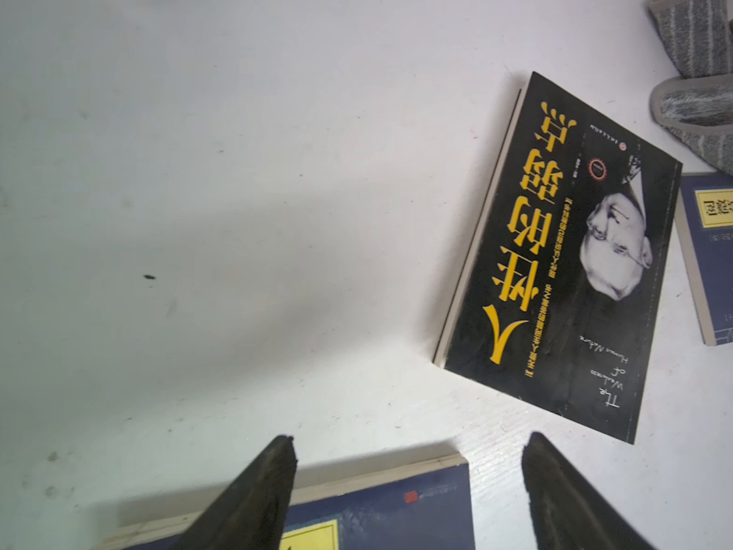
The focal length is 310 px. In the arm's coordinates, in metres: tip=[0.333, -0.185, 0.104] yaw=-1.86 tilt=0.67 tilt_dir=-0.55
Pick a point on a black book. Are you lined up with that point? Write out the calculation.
Black book: at (564, 260)
Where the gripper would land if it went straight down: (381, 391)
Gap right in the image ≈ 0.124 m
Gap up in the image ≈ 0.079 m
Image right, in the arm's axes = (cos(yaw), sin(yaw)) = (cos(-1.86), sin(-1.86)) = (-0.285, -0.958)
Image up, in the arm's axes = (-sin(yaw), cos(yaw)) = (0.958, -0.285)
Move = gap right × image right + gap up × image up = 0.124 × (-0.285, -0.958) + 0.079 × (0.958, -0.285) = (0.040, -0.141) m
Goal = tip + move = (0.333, -0.185) + (0.040, -0.141) = (0.373, -0.326) m
Distance to move = √(0.040² + (-0.141)²) = 0.147 m
Lined up (within 0.02 m)? 0.147 ≥ 0.02, so no
